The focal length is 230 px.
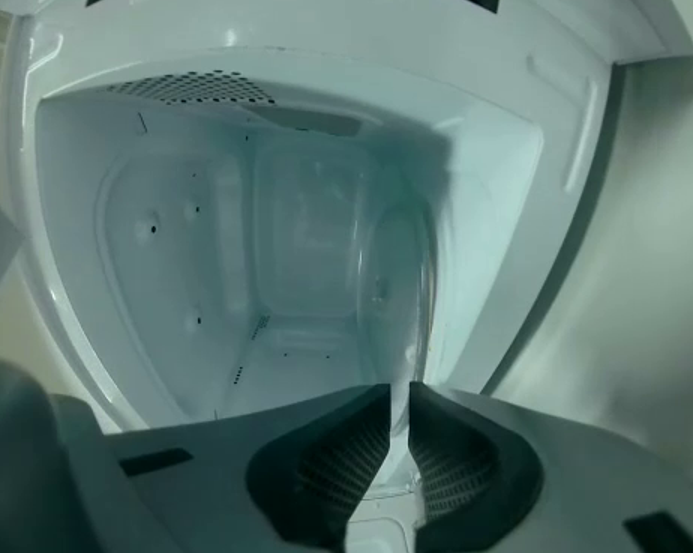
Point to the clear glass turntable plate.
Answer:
[416, 324]

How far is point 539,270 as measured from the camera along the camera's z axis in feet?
0.21

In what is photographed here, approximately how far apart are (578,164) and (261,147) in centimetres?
33.5

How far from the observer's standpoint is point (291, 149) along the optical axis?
0.28 m

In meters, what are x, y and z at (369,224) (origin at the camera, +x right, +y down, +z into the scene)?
(0.030, -0.072, 0.304)

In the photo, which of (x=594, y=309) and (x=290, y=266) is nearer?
(x=594, y=309)

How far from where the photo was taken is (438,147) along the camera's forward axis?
0.11m

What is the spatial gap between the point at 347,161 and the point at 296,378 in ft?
1.00

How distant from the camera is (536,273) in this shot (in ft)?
0.21

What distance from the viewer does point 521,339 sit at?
93 mm

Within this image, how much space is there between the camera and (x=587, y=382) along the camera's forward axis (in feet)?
0.18

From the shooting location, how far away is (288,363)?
1.091 ft

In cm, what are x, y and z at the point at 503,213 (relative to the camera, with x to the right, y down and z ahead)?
(5.1, -2.1, 6.2)

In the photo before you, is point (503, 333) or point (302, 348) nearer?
point (503, 333)

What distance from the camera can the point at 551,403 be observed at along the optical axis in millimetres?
69

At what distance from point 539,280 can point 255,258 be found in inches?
14.39

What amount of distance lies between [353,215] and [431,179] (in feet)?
0.69

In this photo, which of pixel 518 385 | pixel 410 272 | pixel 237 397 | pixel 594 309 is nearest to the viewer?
pixel 594 309
